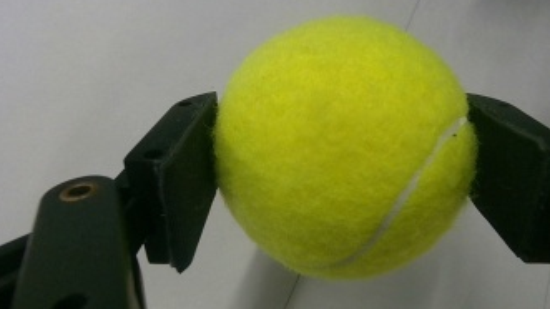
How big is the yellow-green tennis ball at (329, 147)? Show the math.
Actual size ≈ 6.6 cm
Endpoints: (216, 147), (476, 147)
Size in the image = 476 - 216 = 260 px
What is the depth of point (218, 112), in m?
0.10
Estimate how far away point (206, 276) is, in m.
0.14
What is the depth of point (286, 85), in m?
0.08
